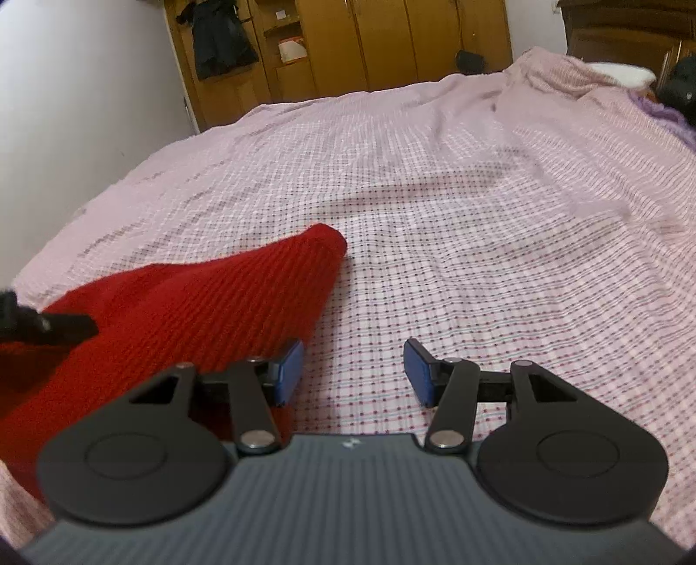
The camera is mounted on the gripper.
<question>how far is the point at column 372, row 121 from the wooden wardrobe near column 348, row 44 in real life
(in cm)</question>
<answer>I'd say 204.1 cm.</answer>
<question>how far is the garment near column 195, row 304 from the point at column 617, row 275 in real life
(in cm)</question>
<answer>I'd say 27.0 cm.</answer>
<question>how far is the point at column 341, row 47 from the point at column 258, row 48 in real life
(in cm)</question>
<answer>I'd say 104.1 cm.</answer>
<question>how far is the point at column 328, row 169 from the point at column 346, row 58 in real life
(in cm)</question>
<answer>I'd say 230.0 cm.</answer>
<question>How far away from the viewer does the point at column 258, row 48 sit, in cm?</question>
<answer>Depth: 253.4 cm.</answer>
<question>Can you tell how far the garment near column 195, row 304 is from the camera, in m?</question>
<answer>0.132 m.</answer>
